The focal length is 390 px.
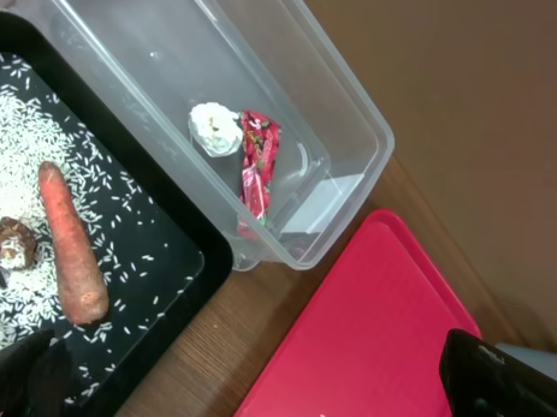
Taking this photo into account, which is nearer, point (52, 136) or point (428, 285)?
point (52, 136)

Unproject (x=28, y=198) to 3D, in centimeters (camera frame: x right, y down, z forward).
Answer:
(-19.6, -0.8, 29.2)

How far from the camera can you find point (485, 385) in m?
0.079

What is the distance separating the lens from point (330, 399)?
426 mm

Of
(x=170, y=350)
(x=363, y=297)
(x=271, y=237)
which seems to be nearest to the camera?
(x=271, y=237)

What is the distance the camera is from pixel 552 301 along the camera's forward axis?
0.588 meters

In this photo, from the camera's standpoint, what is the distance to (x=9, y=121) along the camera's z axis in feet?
0.967

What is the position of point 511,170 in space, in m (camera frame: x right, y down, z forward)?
(0.271, -0.045, 0.471)

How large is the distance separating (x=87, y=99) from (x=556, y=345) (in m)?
0.760

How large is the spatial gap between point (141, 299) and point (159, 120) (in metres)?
0.159

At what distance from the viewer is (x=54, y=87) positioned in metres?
0.313

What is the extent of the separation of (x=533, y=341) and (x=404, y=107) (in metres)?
0.464

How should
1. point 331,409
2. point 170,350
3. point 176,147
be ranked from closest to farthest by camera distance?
1. point 176,147
2. point 170,350
3. point 331,409

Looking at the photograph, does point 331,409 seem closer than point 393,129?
Yes

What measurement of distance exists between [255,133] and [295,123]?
0.074 metres

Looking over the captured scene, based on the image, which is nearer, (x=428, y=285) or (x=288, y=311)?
(x=288, y=311)

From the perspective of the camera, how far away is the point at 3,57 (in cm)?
30.0

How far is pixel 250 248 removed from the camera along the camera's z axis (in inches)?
13.30

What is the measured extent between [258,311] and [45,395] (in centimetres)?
32.1

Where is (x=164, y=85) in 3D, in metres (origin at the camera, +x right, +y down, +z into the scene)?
(-0.111, -0.119, 0.374)

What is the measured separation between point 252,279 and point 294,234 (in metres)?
0.077

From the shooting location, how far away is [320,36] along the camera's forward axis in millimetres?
356

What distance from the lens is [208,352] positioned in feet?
1.180
